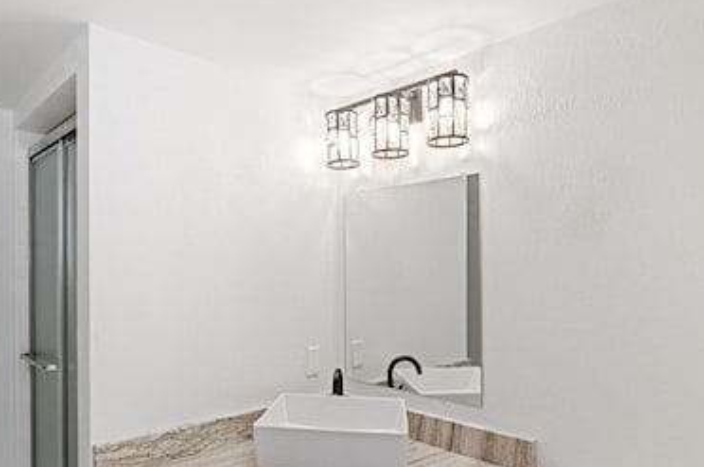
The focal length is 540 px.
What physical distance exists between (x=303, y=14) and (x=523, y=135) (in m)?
0.79

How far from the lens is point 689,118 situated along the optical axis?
151 centimetres

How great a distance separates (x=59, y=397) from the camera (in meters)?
2.12

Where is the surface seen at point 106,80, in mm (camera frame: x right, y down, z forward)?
(-787, -486, 1711)

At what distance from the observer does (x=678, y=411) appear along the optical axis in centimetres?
147

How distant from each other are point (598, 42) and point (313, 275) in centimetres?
130

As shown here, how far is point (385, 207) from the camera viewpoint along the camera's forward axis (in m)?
2.24

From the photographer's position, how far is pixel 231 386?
1.99 meters

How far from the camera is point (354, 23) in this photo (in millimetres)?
1736

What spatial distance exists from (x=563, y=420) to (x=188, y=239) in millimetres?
1354

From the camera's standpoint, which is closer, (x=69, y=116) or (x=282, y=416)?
(x=282, y=416)

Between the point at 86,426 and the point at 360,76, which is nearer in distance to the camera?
the point at 86,426

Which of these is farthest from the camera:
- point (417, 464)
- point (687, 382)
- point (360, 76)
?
point (360, 76)

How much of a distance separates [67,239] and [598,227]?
6.23ft

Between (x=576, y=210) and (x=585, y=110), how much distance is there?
0.29 metres

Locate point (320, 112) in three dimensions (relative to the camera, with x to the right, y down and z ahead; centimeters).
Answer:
(-15, -52, 240)

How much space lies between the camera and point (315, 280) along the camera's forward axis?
2.33 meters

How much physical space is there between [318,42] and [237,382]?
126 cm

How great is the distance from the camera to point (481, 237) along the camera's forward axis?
6.33 feet

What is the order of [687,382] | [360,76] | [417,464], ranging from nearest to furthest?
[687,382] → [417,464] → [360,76]

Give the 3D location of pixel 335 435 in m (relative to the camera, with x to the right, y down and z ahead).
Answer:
(-0.05, 0.61, 1.61)

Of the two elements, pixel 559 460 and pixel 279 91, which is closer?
pixel 559 460

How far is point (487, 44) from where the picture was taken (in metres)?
1.91
